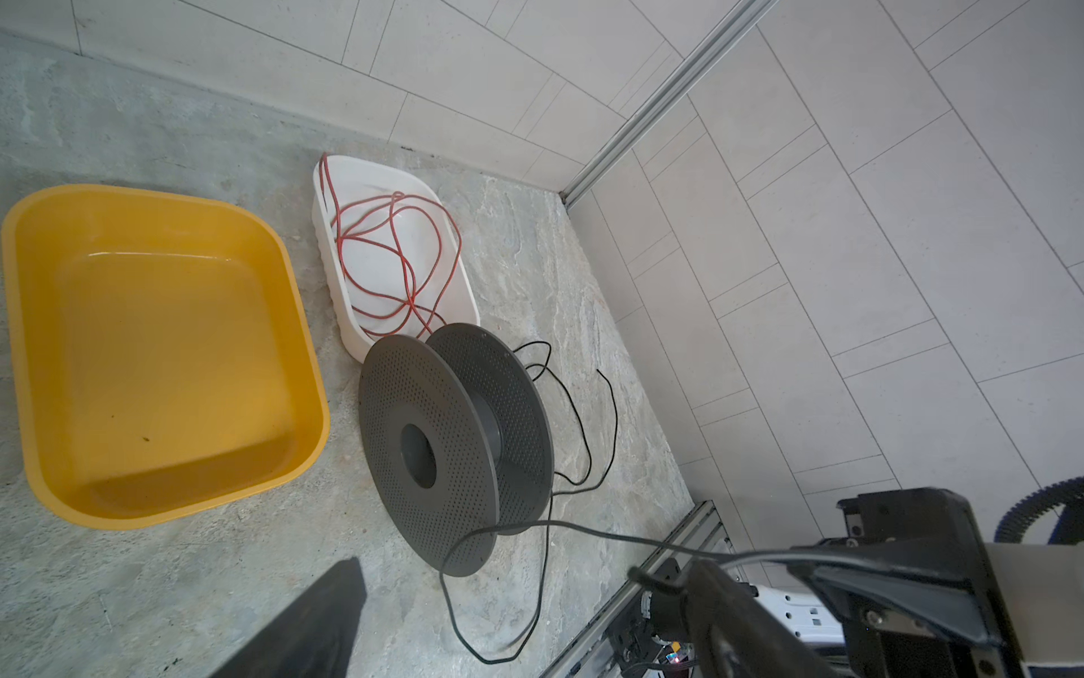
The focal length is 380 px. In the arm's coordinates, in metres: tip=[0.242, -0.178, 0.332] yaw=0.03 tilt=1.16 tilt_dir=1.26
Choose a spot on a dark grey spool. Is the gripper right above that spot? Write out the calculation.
Dark grey spool: pixel (433, 451)
Where the gripper would land: (275, 616)
Error right in the image ≈ 0.060 m
Error up in the image ≈ 0.102 m
Image right, in the arm's axes = (cos(yaw), sin(yaw)) = (cos(0.03), sin(0.03)) = (1.000, 0.030)
Image up, in the arm's axes = (-sin(yaw), cos(yaw)) = (-0.030, 1.000)
Move = error right · image right + error up · image up = 0.060 · (1.000, 0.030) + 0.102 · (-0.030, 1.000) = (0.057, 0.104) m
Target = tip + move = (0.242, -0.178) + (0.057, 0.104) = (0.299, -0.074) m
Length of the move = √(0.057² + 0.104²) = 0.119 m
Lined up (within 0.02 m)? 0.119 ≥ 0.02, so no
